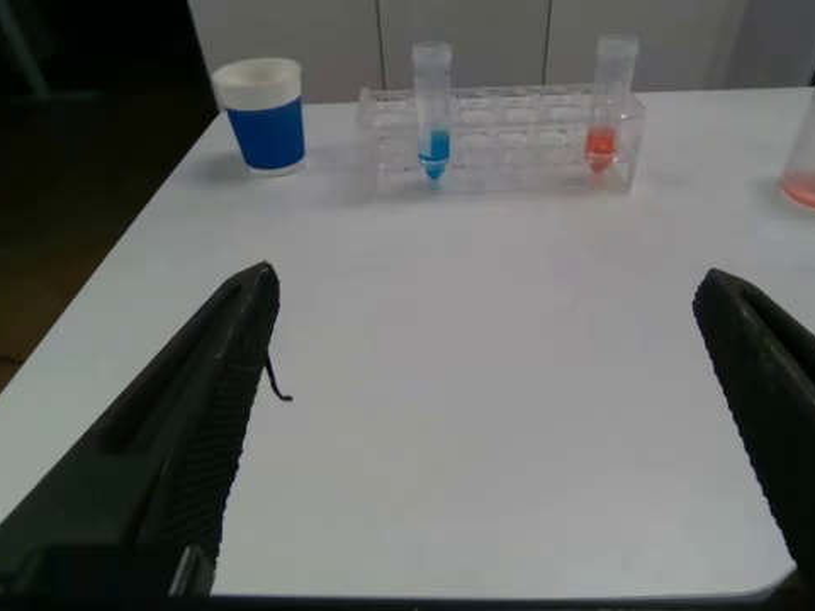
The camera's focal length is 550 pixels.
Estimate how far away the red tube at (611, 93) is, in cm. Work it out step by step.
Physical size ≈ 10.6 cm
Edge pixels: (601, 171), (619, 36)
Size in the image = √((619 - 601)² + (171 - 36)²) = 136 px
Distance from the camera = focal length · physical size / size in the image = 550 · 10.6 / 136 = 42.9 cm
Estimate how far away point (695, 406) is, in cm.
30.5
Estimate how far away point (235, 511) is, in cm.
26.6
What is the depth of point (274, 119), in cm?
49.0
